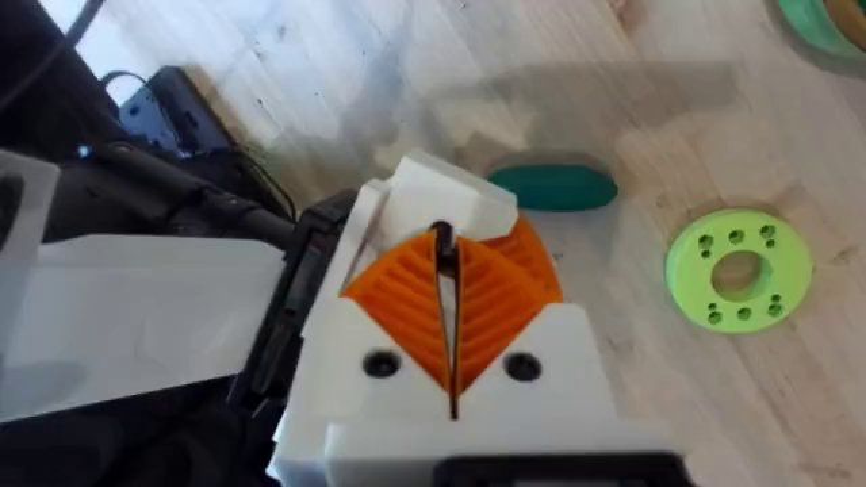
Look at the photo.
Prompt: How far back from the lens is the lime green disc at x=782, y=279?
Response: Its depth is about 33.4cm.

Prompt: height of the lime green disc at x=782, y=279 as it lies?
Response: It stands 2.0cm high.

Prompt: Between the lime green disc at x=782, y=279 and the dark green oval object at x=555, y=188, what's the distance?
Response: Close to 16.5cm.

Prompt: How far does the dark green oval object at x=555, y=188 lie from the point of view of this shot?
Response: Maybe 33.8cm.

